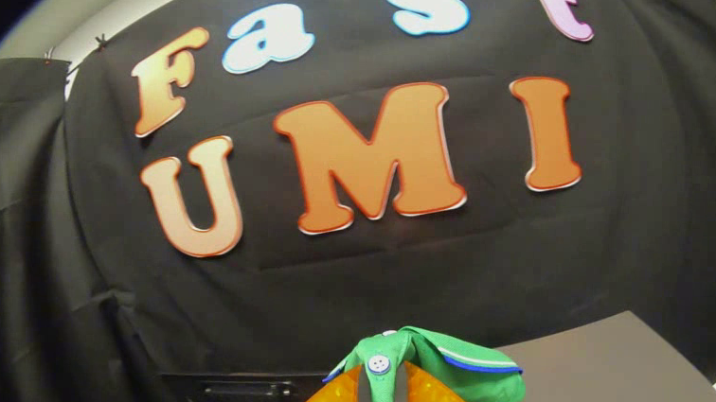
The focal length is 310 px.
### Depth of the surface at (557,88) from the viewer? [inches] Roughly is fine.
25 inches

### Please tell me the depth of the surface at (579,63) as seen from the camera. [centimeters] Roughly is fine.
60 centimeters

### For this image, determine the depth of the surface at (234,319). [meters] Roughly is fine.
0.77 meters

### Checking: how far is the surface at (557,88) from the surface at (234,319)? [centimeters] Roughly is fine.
116 centimeters

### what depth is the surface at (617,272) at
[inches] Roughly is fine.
26 inches

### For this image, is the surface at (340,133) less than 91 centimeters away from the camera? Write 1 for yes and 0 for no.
1

